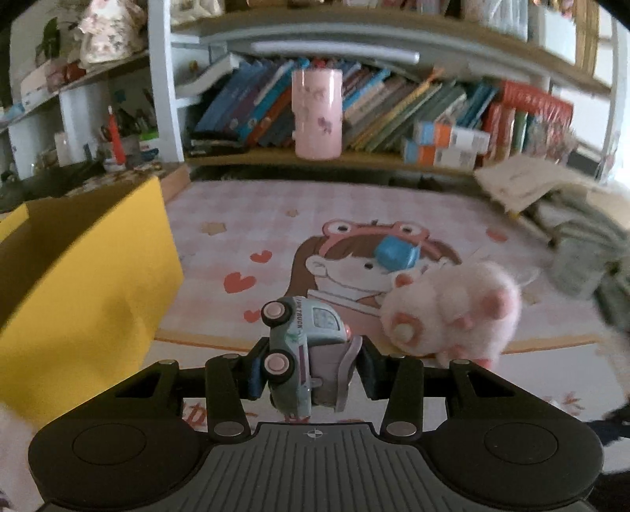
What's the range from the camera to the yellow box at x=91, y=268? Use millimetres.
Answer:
148 mm
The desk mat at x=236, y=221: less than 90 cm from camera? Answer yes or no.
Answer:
yes
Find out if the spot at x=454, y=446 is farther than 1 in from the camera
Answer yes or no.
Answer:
yes
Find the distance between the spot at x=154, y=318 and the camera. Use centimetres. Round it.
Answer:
23 cm
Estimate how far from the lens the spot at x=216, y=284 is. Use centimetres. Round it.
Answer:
29 cm
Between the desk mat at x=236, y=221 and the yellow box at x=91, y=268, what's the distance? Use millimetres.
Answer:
257 mm
